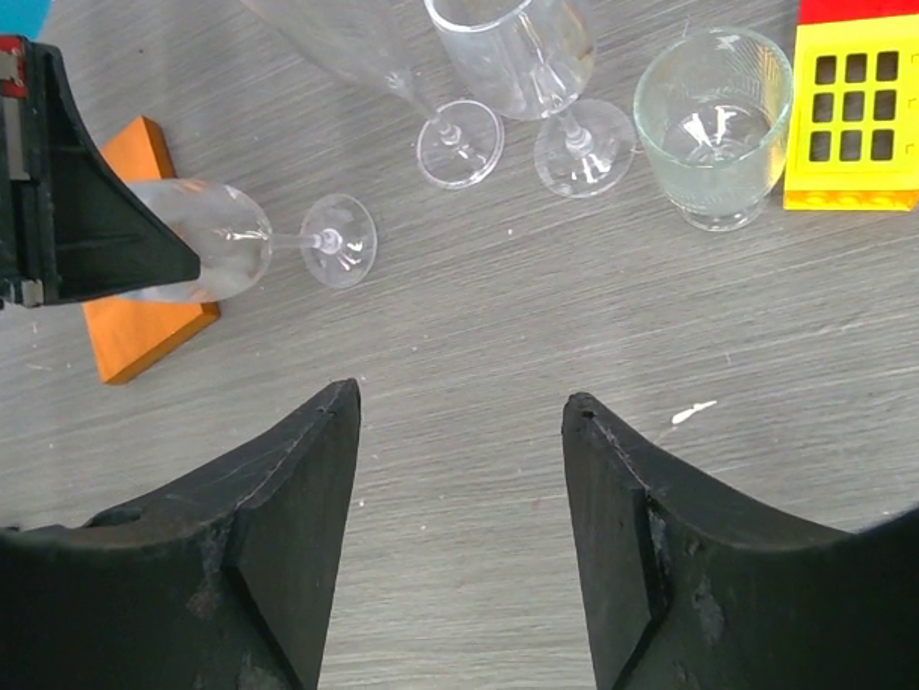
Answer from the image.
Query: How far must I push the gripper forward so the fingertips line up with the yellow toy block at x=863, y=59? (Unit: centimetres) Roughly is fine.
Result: Approximately 25 cm.
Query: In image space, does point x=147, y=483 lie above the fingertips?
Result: No.
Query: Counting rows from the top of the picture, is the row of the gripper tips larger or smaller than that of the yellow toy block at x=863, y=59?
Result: The row number is larger for the gripper tips.
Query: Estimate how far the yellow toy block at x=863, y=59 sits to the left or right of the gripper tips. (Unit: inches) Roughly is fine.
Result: Roughly 8 in to the right.
